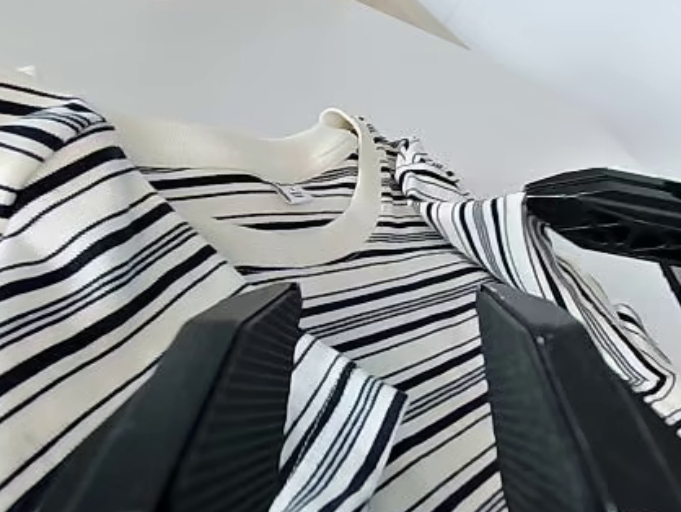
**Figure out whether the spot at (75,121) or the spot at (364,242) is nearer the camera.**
spot at (75,121)

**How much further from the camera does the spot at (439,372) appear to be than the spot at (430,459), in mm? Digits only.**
32

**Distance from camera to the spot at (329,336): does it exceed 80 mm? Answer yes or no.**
Yes.

